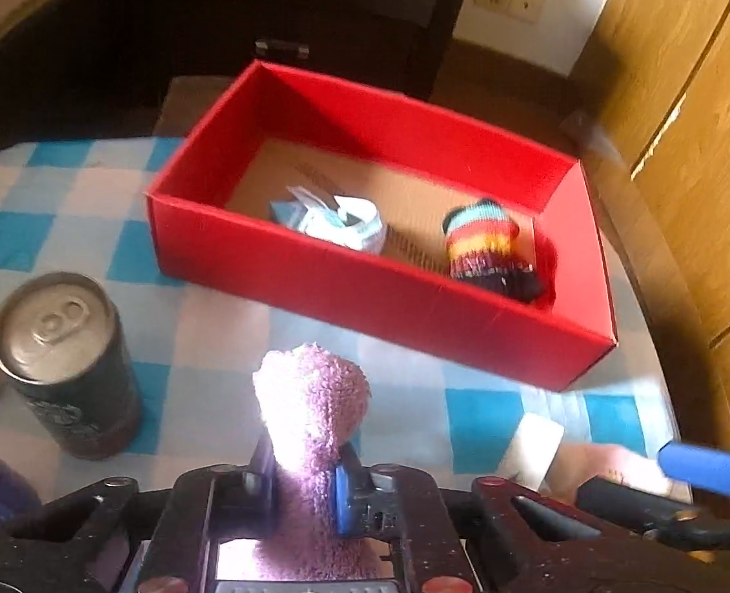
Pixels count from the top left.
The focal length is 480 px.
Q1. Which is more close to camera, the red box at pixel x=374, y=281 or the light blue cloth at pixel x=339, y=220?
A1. red box

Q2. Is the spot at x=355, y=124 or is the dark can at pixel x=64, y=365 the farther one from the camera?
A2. spot at x=355, y=124

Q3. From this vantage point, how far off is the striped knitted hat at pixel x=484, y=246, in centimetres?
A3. 32.9

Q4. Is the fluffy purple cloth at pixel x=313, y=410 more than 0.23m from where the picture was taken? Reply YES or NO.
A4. NO

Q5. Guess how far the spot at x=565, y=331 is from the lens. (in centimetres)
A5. 26.0

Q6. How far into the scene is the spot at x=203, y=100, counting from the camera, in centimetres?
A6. 45.1

